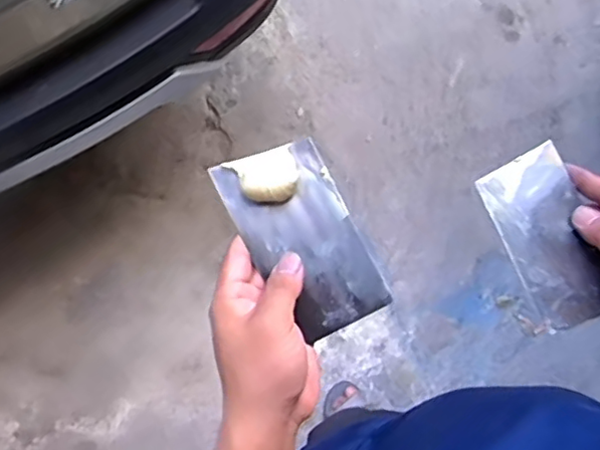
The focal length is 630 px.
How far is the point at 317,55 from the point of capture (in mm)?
1685

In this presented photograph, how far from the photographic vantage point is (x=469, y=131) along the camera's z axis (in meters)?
1.598

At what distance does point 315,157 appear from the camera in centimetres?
43.3

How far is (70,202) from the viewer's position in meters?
1.531

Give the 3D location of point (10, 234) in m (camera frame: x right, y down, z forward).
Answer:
(-0.678, 0.022, 1.472)

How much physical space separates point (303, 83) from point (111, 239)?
0.631m

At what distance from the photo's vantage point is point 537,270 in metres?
0.468

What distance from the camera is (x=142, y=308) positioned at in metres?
1.539

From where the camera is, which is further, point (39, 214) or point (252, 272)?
point (39, 214)

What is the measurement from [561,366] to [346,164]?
2.328 ft

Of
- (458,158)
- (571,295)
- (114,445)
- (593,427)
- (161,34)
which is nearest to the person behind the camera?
(593,427)

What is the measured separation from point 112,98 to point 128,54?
7.7cm

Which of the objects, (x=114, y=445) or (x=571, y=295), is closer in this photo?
(x=571, y=295)

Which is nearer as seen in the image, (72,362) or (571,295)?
(571,295)

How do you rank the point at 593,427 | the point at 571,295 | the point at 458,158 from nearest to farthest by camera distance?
the point at 593,427, the point at 571,295, the point at 458,158

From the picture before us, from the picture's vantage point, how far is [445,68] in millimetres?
1718

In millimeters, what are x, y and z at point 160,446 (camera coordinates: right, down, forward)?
(-315, 500, 1416)

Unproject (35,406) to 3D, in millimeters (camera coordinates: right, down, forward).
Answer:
(-606, 416, 1439)

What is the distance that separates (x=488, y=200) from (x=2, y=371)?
4.371ft

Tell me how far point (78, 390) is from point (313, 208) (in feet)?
4.007

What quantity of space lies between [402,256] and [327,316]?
3.758 ft

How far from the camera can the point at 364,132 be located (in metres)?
1.621

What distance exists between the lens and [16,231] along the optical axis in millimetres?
1479
